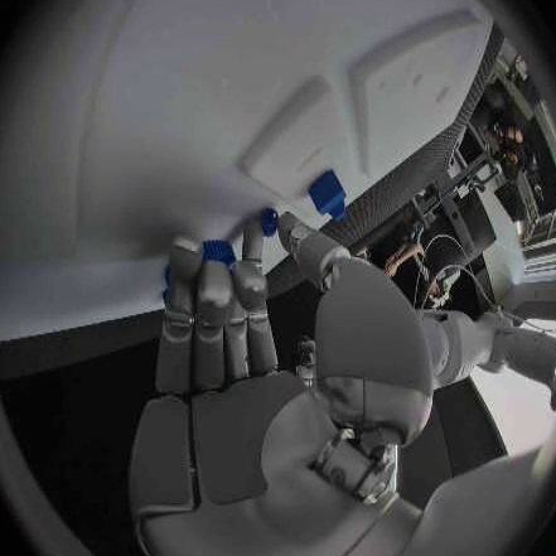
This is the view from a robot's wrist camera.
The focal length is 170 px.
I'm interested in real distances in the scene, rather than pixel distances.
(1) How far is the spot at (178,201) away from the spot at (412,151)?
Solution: 25.3 cm
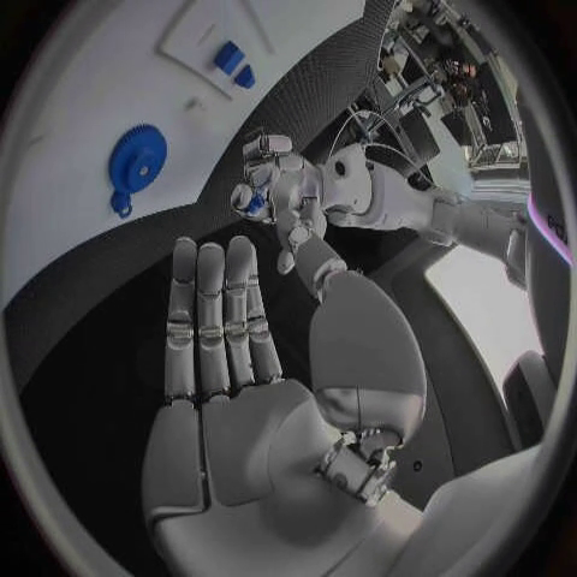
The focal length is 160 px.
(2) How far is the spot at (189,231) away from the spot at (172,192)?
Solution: 16.2 cm
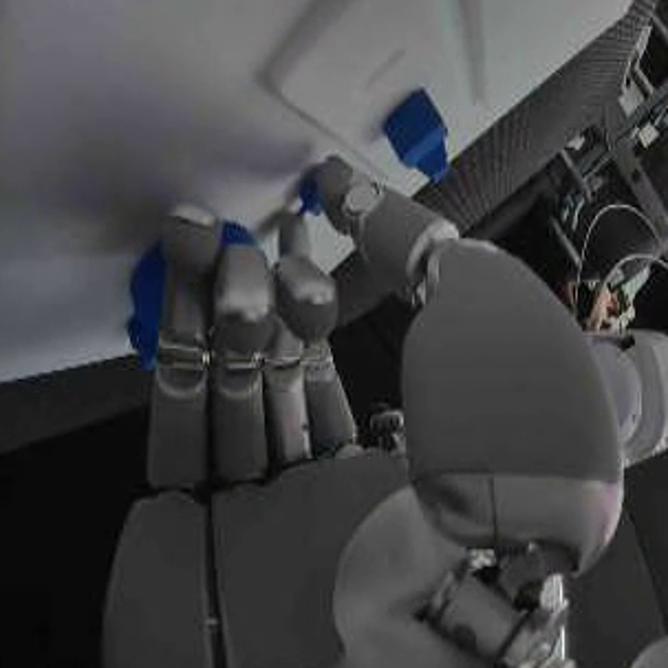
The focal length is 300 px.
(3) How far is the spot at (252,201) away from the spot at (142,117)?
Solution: 6.0 cm
